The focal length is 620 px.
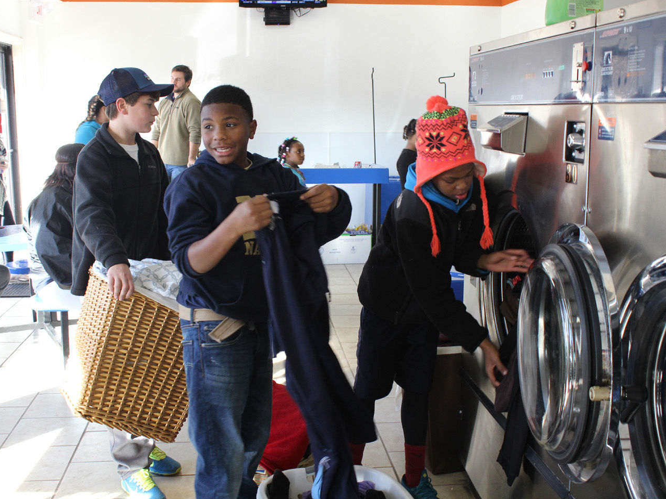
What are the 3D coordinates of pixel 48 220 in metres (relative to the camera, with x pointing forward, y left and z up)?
(3.07, 1.41, 0.14)

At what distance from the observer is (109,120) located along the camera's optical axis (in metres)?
2.29

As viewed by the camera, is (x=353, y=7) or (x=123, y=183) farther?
(x=353, y=7)

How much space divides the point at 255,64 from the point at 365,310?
17.9 feet

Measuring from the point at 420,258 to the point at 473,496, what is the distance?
3.51 ft

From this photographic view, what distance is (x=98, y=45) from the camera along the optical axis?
687cm

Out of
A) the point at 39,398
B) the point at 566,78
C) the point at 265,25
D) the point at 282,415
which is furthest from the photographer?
the point at 265,25

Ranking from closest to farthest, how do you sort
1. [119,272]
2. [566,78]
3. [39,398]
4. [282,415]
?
[566,78]
[119,272]
[282,415]
[39,398]

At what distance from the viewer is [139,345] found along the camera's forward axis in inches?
80.3

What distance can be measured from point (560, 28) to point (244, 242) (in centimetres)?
100

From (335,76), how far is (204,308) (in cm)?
587

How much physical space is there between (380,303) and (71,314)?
3089 mm

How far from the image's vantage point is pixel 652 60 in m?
1.25

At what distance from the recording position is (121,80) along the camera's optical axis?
2196 mm

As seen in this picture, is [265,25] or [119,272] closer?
[119,272]

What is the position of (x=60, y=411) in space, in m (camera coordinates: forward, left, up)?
(3.09, 1.36, -0.81)

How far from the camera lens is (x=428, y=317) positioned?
6.59 ft

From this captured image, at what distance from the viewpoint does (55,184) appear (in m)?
3.11

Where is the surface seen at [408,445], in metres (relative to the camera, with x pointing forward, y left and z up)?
(2.26, -0.27, -0.71)

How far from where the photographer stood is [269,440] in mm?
2585

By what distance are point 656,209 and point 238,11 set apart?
21.2 feet

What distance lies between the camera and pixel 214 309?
5.45ft

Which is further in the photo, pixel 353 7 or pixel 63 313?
pixel 353 7
